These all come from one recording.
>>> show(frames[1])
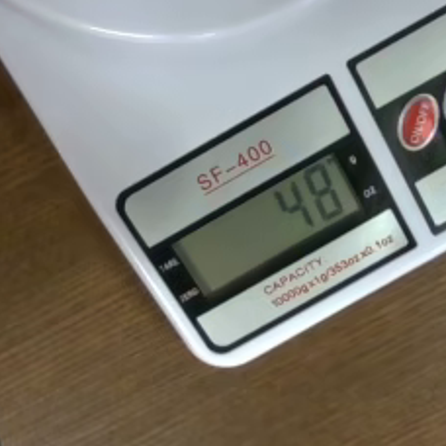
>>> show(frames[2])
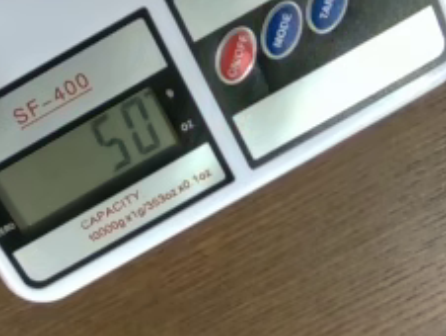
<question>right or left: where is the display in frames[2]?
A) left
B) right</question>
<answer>A</answer>
